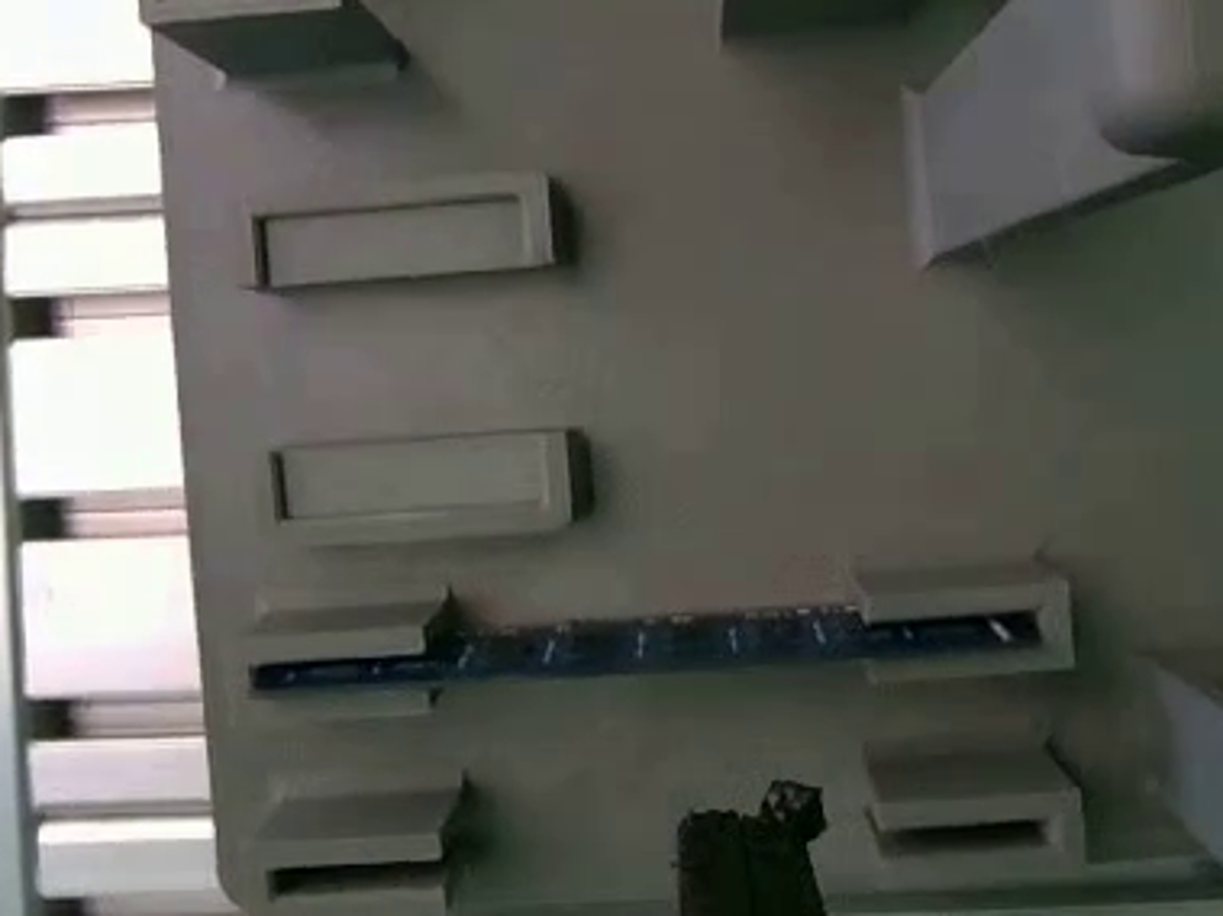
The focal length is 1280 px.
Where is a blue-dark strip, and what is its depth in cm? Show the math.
Pixel: (814, 637)
Edges: (255, 668), (1035, 624)
Apparent size = sqrt((1035 - 255)**2 + (668 - 624)**2) = 781 px
Actual size ~ 13.5 cm
Depth = focal length * actual size / apparent size = 1280 * 13.5 / 781 = 22.1 cm
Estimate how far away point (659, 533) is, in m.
0.24
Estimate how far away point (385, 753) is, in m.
0.24
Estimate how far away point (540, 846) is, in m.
0.24
